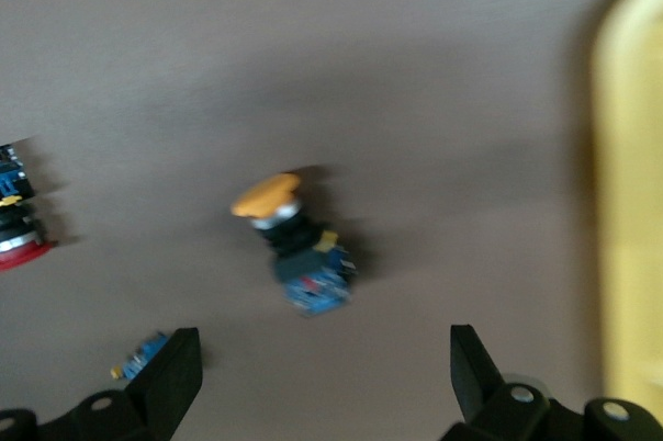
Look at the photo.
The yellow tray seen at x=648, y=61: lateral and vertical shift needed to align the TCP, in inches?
Right by 6.0 inches; up by 4.4 inches
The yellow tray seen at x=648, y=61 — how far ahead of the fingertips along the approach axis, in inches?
2.0 inches
